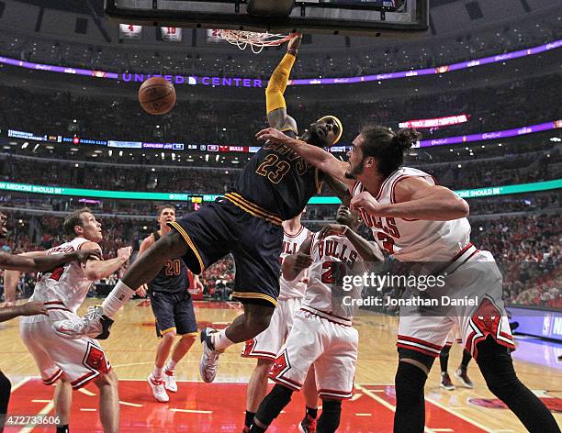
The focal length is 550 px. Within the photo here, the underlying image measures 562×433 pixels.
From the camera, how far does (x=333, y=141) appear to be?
448cm

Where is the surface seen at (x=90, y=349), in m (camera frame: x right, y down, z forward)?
(-1.43, 1.00, 4.15)

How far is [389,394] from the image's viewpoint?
6.69m

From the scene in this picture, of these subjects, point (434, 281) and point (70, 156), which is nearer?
point (434, 281)

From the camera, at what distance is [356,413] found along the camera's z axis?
5.71 m

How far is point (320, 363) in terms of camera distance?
4328mm

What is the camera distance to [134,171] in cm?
3628

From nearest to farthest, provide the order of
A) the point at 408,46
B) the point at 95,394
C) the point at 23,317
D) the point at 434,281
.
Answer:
the point at 434,281 < the point at 23,317 < the point at 95,394 < the point at 408,46

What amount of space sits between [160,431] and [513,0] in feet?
105

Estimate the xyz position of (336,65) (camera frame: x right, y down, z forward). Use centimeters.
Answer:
(357, -970, 3553)

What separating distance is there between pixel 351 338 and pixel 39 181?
108 feet

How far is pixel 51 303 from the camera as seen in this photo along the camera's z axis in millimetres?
4398

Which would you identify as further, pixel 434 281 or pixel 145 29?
pixel 145 29

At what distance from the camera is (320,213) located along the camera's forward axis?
34594mm

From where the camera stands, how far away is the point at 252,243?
3857mm

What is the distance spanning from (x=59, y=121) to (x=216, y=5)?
109ft

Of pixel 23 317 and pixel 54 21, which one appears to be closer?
pixel 23 317

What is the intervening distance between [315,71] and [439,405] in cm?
3133

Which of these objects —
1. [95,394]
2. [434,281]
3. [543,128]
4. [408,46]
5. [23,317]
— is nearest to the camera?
[434,281]

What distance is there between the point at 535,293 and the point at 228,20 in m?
13.8

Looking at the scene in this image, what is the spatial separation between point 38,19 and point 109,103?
21.1 feet

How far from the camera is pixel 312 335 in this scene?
418 centimetres

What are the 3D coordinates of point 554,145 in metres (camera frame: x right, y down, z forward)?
(13.77, -3.59, 27.88)
